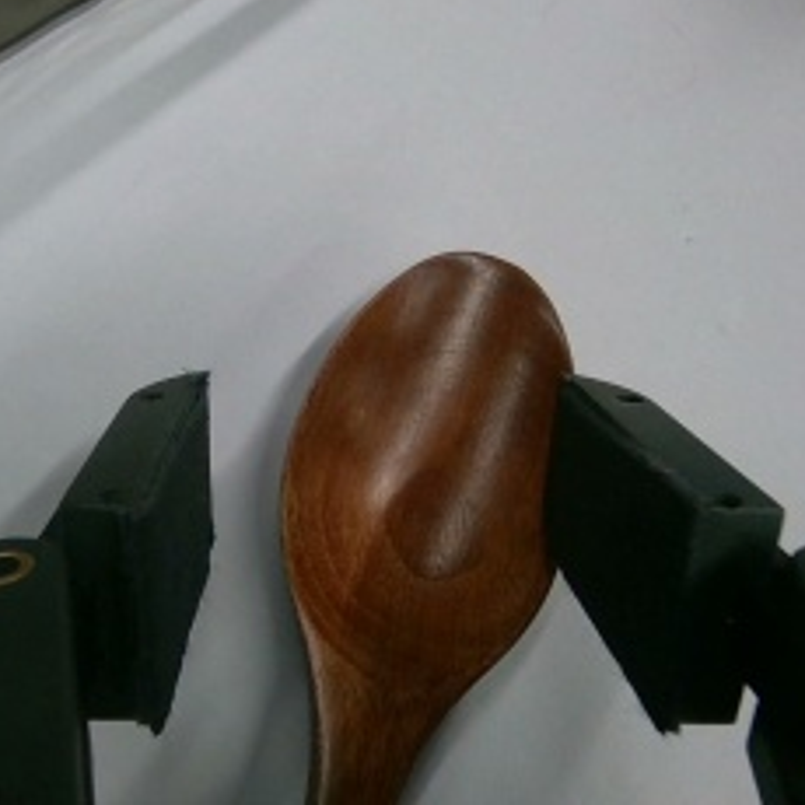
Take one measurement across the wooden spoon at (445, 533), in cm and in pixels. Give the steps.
Physical span ≈ 3.1 cm
Endpoints: (284, 520), (542, 542)
Span in the image = sqrt((542 - 284)^2 + (542 - 520)^2) = 259 px
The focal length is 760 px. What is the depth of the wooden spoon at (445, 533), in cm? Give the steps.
Depth = focal length * physical span / span in the image = 760 * 3.1 / 259 = 9.1 cm
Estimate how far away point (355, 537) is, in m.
0.087
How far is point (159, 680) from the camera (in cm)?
7.3
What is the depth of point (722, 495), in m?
0.068
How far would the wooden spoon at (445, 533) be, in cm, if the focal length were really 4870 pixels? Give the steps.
Depth = focal length * physical span / span in the image = 4870 * 3.1 / 259 = 58.3 cm
